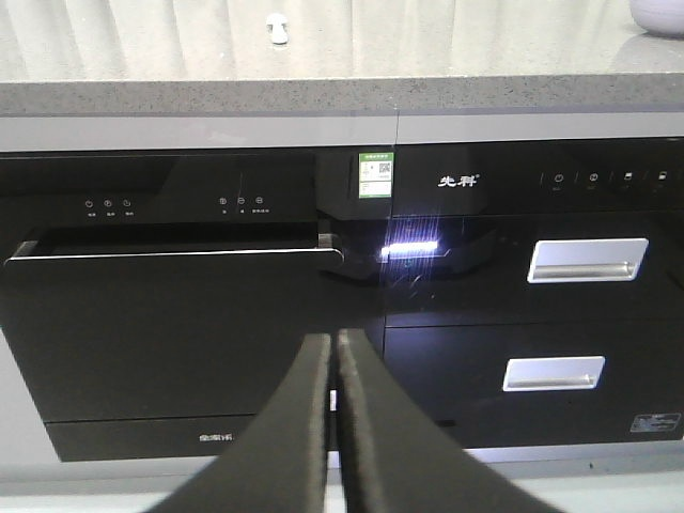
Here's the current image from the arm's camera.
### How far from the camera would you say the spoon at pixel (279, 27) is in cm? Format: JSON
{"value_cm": 81}

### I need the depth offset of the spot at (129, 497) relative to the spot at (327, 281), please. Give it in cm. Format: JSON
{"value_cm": 26}

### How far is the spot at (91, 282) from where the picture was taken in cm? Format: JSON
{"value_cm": 76}

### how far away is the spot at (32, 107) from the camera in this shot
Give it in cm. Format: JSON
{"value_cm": 62}

